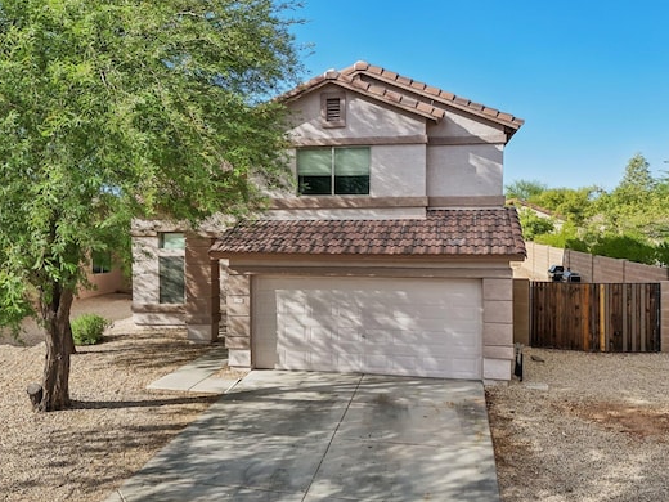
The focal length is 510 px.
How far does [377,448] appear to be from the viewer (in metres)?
8.10

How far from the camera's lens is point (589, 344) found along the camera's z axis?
586 inches

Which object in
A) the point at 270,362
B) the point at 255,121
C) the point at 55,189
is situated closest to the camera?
the point at 55,189

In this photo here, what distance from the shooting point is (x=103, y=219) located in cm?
791

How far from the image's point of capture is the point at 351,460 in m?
7.70

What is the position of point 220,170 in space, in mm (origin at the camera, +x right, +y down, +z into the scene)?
(-2073, -1464, 9193)

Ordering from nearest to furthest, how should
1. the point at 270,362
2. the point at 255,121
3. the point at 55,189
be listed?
the point at 55,189 < the point at 255,121 < the point at 270,362

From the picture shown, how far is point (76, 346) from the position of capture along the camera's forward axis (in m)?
15.1

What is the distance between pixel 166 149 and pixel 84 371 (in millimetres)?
7274

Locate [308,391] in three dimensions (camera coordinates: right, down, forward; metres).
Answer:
(-0.57, 2.99, 11.00)

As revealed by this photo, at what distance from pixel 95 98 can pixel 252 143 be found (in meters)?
3.58

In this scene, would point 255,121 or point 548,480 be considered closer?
point 548,480

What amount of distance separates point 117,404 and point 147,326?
7496 millimetres

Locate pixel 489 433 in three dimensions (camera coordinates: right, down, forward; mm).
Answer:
(2546, 2997, 8690)

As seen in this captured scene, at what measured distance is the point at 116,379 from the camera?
38.6 ft

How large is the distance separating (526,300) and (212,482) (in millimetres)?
11139

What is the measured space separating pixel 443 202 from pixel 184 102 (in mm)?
7717

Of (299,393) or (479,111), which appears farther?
(479,111)

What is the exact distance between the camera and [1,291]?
7.92 meters

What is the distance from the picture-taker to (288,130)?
43.5ft

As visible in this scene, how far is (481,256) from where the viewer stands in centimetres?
1122

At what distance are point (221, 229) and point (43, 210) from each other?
27.9 ft

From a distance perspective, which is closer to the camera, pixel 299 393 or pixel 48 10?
pixel 48 10
